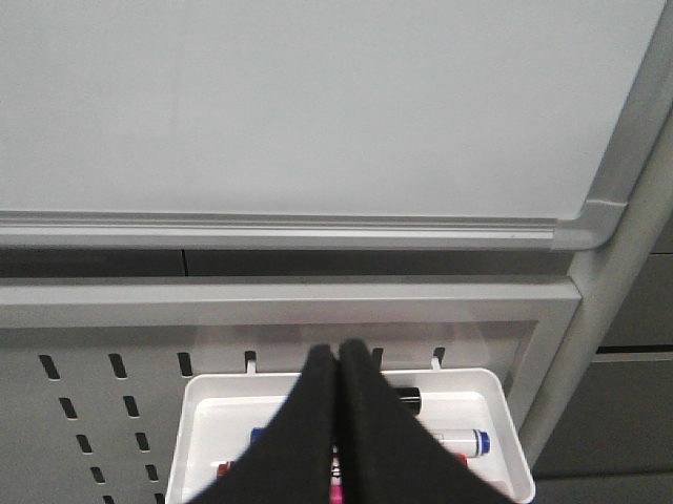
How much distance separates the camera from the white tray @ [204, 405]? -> 32.8 cm
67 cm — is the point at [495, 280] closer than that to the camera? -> Yes
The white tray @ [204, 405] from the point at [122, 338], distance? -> 6.7 cm
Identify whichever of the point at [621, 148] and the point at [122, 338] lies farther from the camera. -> The point at [122, 338]
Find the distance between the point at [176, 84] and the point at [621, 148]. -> 21.3 cm
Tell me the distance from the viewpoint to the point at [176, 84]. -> 22.3 cm
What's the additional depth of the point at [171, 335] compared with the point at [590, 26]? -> 8.4 cm
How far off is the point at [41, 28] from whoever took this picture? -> 20.5 cm
